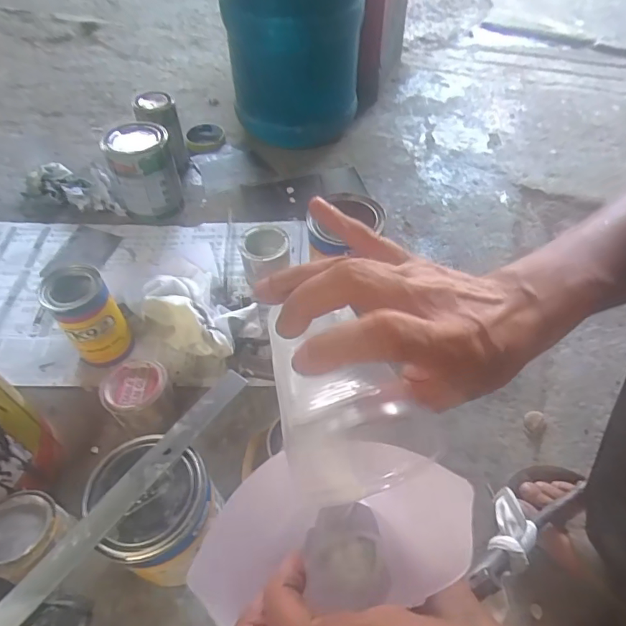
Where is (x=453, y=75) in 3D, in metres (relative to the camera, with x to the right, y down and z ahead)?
(0.372, -0.631, 1.232)

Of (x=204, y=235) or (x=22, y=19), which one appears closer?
(x=204, y=235)

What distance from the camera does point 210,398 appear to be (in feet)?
1.49

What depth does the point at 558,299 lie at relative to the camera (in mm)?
277

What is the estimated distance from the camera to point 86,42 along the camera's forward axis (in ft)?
4.31

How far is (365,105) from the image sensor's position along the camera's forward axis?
1.13m

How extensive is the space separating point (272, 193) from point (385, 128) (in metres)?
0.36

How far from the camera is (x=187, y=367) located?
2.130 feet

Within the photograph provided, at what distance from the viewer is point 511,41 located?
1.46 meters

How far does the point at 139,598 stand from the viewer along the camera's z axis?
46.8 centimetres

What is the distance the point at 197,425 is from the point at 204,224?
46.7 centimetres

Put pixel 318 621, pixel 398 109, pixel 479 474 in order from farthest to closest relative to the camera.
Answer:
pixel 398 109 → pixel 479 474 → pixel 318 621

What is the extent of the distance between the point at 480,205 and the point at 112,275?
0.66 m

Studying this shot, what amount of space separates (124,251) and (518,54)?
4.197 ft

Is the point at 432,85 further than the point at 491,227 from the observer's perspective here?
Yes

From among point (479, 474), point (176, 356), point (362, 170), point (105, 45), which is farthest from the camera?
point (105, 45)

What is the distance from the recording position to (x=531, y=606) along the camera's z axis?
491 mm

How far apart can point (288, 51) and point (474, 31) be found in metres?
1.04

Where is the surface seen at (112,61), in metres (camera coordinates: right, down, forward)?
(-0.532, -0.668, 1.233)

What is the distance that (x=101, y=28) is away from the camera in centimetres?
139.3

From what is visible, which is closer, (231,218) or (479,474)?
(479,474)

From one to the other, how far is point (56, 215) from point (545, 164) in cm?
94.0

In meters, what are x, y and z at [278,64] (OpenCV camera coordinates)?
(-0.061, -0.438, 0.820)
